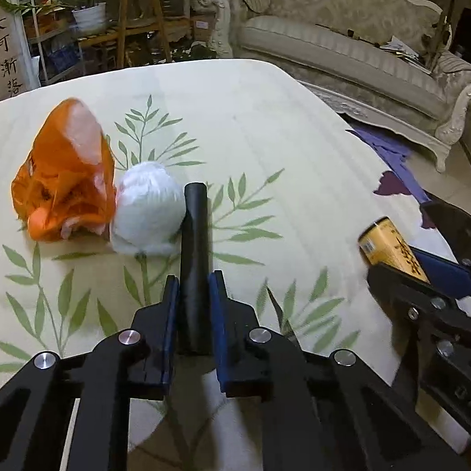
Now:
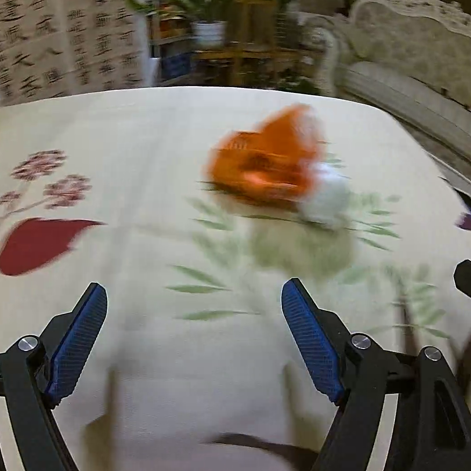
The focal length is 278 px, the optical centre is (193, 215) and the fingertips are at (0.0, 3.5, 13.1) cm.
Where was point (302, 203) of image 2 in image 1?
[112, 231]
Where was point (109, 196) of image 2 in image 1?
out of view
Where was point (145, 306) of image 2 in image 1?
out of view
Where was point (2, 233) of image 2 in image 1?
out of view
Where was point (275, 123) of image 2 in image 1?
[42, 135]
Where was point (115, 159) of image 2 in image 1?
out of view
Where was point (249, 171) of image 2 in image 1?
[39, 203]
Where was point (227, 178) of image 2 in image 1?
[29, 214]
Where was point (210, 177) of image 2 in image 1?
[19, 214]
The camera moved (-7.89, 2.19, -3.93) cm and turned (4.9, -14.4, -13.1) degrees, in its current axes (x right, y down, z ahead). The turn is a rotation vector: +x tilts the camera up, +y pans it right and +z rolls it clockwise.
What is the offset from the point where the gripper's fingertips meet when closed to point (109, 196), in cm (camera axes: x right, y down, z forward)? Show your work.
In image 1: out of view, so can't triangulate
Estimated depth ≈ 20.7 cm
Right of the camera ≈ -6.5 cm
Down from the camera ≈ -1.4 cm
Offset = (right, down, depth) - fingertips = (-6.5, -1.4, 20.7) - (0.0, 3.5, 13.1) = (-6.5, -4.9, 7.6) cm
Would closing now pinch that exact spot? no
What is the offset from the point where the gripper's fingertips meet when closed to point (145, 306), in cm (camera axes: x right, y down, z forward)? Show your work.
In image 1: out of view, so can't triangulate
Estimated depth ≈ 14.4 cm
Right of the camera ≈ -2.7 cm
Down from the camera ≈ 5.0 cm
Offset = (right, down, depth) - fingertips = (-2.7, 5.0, 14.4) - (0.0, 3.5, 13.1) = (-2.7, 1.5, 1.3) cm
Would closing now pinch that exact spot? no
